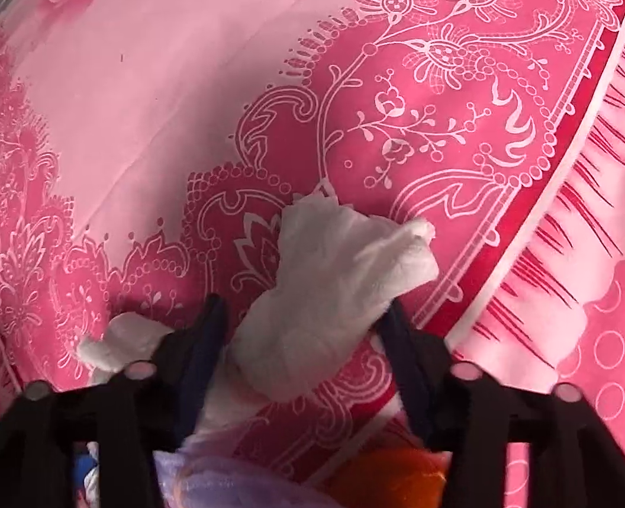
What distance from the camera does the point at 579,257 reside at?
0.113 m

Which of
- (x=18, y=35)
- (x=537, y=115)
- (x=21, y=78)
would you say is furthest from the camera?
(x=18, y=35)

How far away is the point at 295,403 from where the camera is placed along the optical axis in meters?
0.132

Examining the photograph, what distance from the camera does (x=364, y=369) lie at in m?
0.127

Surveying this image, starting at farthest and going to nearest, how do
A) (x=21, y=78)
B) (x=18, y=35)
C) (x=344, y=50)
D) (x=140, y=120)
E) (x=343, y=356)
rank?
(x=18, y=35)
(x=21, y=78)
(x=140, y=120)
(x=344, y=50)
(x=343, y=356)

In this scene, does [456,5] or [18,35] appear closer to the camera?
[456,5]

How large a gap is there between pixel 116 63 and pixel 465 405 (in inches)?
10.99

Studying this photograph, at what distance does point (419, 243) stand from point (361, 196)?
0.047 meters

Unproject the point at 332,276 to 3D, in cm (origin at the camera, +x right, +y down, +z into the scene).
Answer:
(0.6, 0.7, 10.4)

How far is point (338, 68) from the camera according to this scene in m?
0.155

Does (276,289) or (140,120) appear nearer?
(276,289)

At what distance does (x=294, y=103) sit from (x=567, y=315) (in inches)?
5.84

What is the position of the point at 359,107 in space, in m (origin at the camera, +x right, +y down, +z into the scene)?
(0.021, -0.064, 0.149)

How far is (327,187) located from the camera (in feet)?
0.481

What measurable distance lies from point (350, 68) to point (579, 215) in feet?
0.399

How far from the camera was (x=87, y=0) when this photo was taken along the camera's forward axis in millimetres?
252

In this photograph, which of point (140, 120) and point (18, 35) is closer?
point (140, 120)

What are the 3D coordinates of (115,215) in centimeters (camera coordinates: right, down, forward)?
(-10.7, -1.8, 17.6)

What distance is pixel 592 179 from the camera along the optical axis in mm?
114

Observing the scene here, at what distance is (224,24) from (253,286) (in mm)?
159

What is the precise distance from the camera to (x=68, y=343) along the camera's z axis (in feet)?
0.562

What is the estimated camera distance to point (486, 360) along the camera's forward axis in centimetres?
11.7

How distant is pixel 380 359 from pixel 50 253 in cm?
20.2
